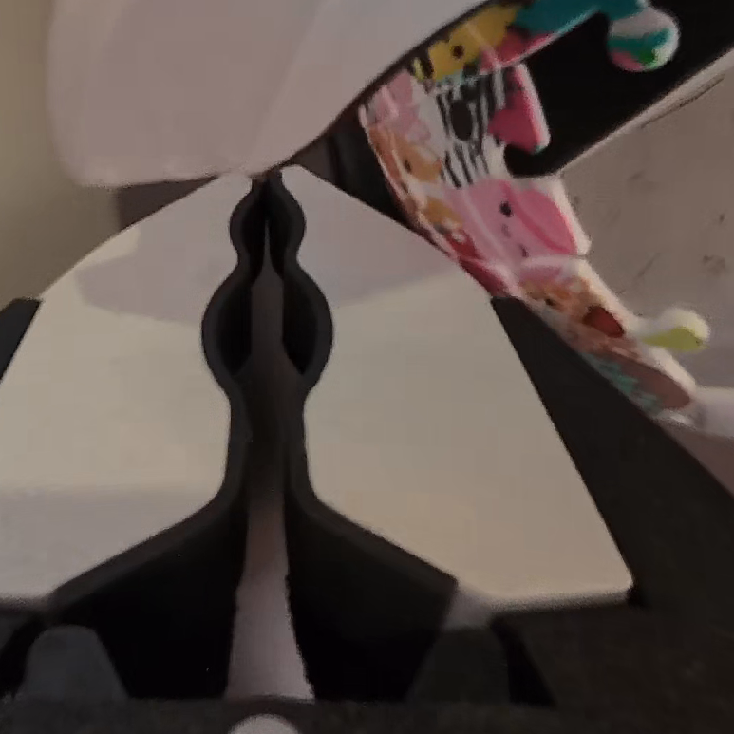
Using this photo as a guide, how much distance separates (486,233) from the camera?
0.097 m

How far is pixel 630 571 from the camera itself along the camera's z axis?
0.072 m

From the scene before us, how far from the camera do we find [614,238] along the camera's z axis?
155 mm

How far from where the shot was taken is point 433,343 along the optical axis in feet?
0.298

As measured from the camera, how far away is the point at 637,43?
84mm

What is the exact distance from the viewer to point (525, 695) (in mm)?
66

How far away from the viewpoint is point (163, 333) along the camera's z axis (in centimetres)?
8.8

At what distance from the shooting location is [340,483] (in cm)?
7.5
